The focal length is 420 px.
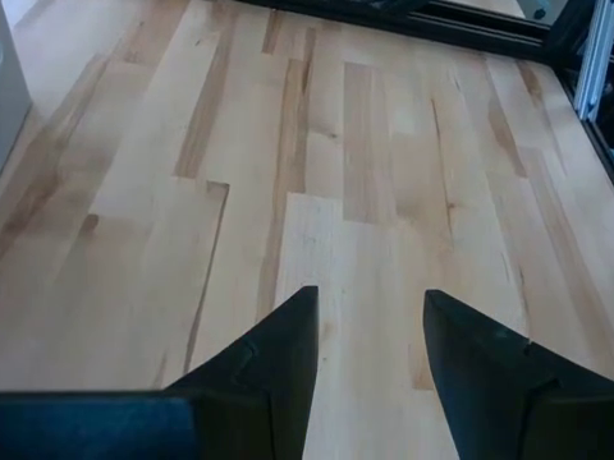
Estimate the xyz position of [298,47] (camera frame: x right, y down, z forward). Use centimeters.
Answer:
(-0.8, -19.3, 44.1)

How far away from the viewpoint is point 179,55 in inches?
15.83

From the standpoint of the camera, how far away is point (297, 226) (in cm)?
30.3

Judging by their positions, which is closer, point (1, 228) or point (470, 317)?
point (470, 317)

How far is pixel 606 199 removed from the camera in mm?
372

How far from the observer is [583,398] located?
0.048m

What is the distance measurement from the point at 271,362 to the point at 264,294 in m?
0.203

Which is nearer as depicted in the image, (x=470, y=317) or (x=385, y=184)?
(x=470, y=317)

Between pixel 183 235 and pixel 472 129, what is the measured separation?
0.964 ft

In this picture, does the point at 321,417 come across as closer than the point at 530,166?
Yes

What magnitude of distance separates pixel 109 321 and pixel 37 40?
291 millimetres

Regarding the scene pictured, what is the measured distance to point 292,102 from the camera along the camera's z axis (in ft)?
1.263

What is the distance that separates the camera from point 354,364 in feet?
0.814

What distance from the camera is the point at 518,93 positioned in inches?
18.06

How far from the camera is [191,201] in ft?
0.995

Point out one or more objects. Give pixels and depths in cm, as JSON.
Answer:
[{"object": "light wooden table", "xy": [383, 152], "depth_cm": 36.4}]

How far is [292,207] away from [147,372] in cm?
14.7

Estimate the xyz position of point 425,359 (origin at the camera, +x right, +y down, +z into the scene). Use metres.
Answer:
(0.075, 0.082, 0.255)
